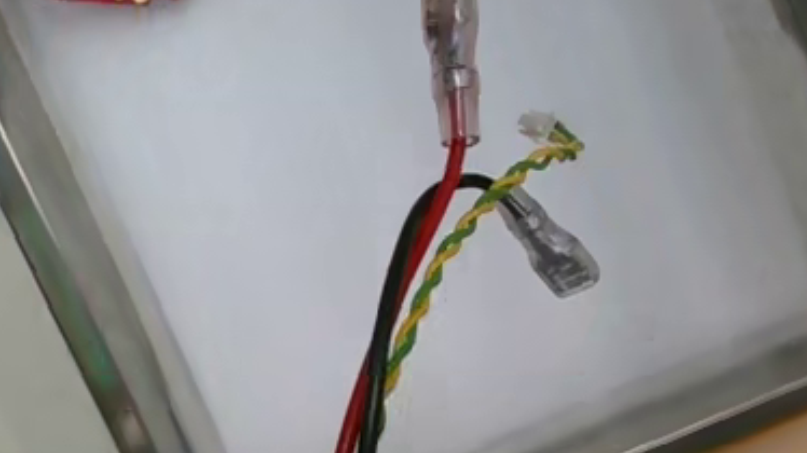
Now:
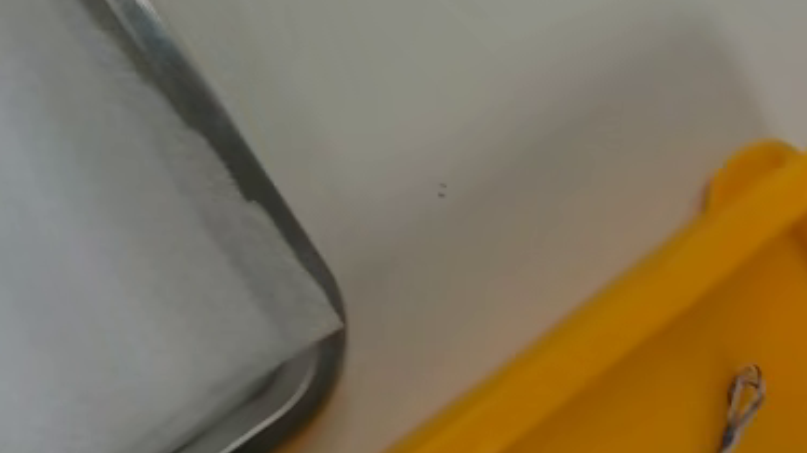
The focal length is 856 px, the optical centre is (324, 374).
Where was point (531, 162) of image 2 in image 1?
out of view
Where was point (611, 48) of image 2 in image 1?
out of view
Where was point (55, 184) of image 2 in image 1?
[652, 120]
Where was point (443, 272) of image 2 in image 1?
out of view
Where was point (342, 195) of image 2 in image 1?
out of view
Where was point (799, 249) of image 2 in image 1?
out of view
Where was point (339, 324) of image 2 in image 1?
out of view
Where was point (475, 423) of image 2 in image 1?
out of view
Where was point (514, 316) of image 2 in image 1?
out of view
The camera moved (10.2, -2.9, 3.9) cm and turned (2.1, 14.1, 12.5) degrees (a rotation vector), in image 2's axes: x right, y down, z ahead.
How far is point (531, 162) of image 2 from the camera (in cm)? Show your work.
Same point in image 1: out of view, so can't triangulate
Depth by eye ≈ 30.9 cm
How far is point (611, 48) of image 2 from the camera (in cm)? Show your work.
Same point in image 1: out of view, so can't triangulate
Depth by eye ≈ 31.3 cm
